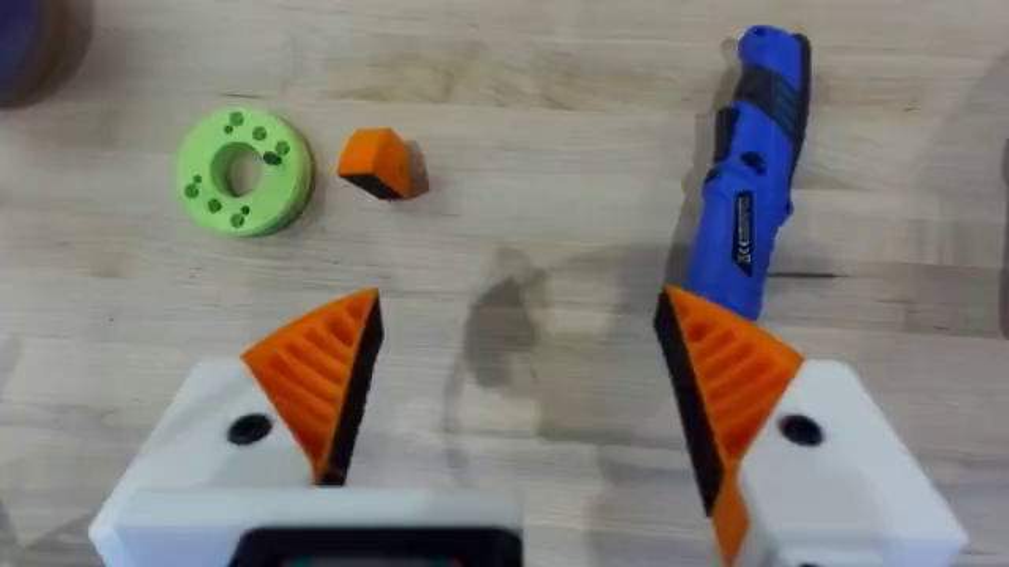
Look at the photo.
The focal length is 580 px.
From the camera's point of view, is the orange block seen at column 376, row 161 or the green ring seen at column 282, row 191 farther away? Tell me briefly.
The green ring, I'd say.
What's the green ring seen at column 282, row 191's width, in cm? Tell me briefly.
Close to 9.0 centimeters.
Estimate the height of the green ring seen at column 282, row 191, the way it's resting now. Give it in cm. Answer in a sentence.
Its top is 2.2 centimeters up.
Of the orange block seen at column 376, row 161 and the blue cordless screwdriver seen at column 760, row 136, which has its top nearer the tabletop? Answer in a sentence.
The blue cordless screwdriver is less tall.
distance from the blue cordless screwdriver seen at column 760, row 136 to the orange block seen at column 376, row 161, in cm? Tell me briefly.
Estimated: 23.1 centimeters.
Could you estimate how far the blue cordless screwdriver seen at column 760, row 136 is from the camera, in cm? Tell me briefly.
Around 35.2 centimeters.
